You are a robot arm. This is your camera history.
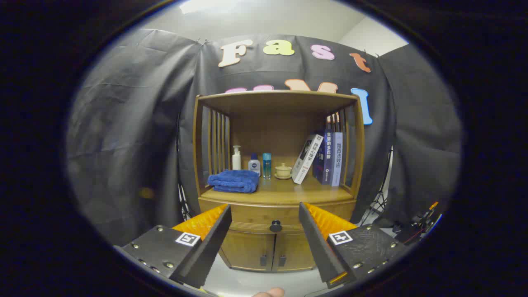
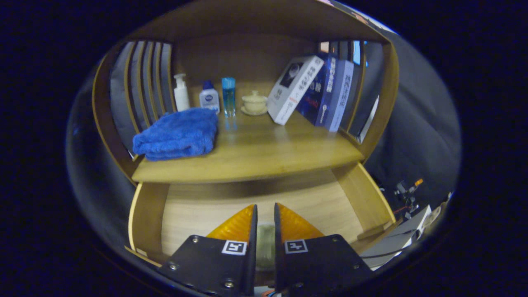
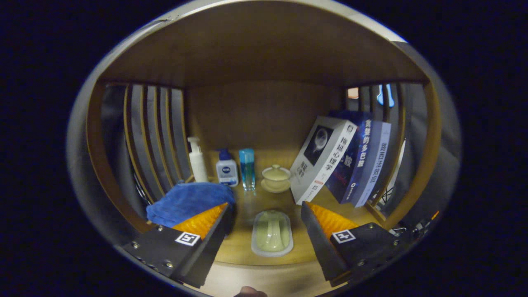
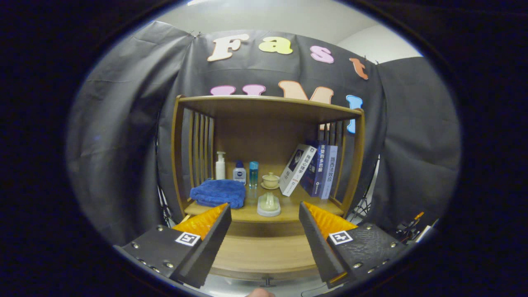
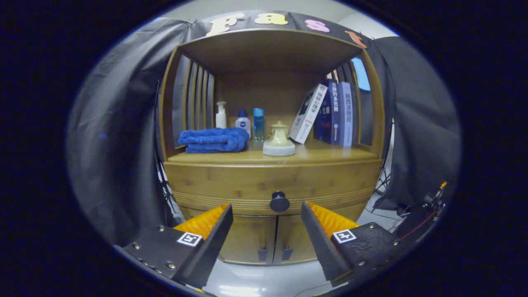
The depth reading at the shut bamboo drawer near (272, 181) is two hundred sixty millimetres.
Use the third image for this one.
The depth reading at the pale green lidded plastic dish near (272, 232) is one hundred eighty-seven millimetres.
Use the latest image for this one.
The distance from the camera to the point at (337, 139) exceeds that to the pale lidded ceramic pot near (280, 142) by one hundred twenty-three millimetres.
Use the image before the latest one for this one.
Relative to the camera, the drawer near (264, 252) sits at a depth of three hundred eighteen millimetres.
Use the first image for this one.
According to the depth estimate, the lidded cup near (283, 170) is six hundred twenty-one millimetres from the camera.
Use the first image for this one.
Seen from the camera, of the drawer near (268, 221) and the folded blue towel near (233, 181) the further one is the folded blue towel.
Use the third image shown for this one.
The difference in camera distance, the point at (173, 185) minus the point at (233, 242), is one hundred one millimetres.
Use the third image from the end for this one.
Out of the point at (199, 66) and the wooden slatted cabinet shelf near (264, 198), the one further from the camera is the wooden slatted cabinet shelf near (264, 198).
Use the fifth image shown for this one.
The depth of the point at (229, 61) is three hundred eighty-six millimetres.
